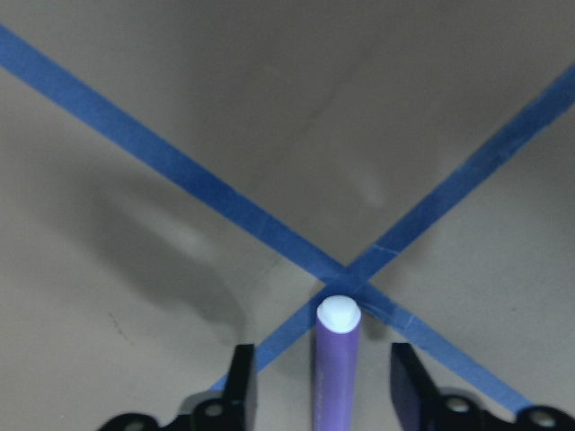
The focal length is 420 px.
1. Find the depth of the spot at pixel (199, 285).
The camera is 148 mm from the spot at pixel (199, 285).
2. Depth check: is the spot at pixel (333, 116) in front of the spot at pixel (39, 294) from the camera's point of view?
Yep.
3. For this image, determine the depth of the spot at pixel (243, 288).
The spot at pixel (243, 288) sits about 149 mm away.
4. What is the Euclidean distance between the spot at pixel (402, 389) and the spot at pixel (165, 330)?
About 88 mm.
